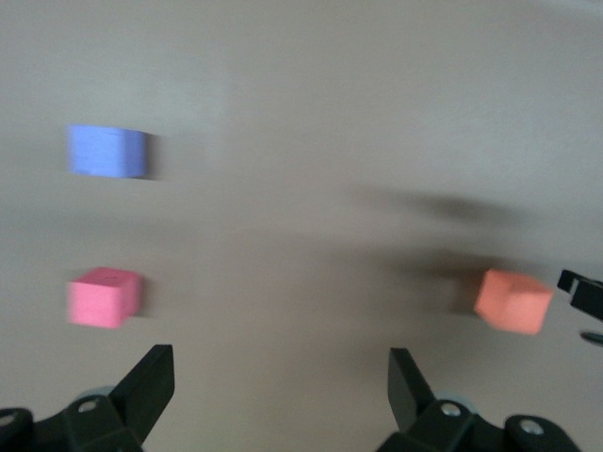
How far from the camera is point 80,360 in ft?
1.834

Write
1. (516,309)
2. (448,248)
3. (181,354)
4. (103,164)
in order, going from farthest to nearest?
(181,354) > (448,248) > (516,309) > (103,164)

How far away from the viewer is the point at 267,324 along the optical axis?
1.785 ft

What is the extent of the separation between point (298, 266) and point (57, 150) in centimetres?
36.5

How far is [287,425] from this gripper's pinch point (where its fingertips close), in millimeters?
489

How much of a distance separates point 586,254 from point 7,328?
0.862m

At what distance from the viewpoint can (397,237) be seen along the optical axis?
0.515 meters

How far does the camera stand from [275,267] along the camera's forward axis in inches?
20.66

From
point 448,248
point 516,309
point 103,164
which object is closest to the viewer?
point 103,164

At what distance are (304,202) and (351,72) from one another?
0.179 metres

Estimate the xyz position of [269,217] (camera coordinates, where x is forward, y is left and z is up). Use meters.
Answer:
(0.509, 0.048, 0.017)

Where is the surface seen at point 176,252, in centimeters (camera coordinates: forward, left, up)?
(52.0, 18.2, -3.3)

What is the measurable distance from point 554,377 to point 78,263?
0.739 meters

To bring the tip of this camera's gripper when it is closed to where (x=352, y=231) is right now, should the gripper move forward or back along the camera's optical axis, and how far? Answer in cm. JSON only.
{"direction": "forward", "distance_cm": 34.9}

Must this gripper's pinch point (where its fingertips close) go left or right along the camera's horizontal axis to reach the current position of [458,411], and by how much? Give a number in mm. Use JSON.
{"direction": "right", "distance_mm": 54}

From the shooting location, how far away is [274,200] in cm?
50.3

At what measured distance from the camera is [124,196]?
50.3 cm

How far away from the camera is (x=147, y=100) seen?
474 mm

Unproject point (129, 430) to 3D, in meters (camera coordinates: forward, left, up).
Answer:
(0.087, 0.042, -0.048)

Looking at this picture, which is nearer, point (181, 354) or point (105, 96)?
point (105, 96)

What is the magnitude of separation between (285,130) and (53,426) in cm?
42.6

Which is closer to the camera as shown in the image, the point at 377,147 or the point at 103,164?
the point at 103,164

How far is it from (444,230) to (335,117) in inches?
8.56

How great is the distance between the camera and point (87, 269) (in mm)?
526

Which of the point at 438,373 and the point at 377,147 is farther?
the point at 438,373

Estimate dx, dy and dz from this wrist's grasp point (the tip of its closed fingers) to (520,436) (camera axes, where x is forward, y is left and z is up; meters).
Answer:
(-0.072, -0.065, 0.010)

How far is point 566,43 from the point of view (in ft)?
1.504
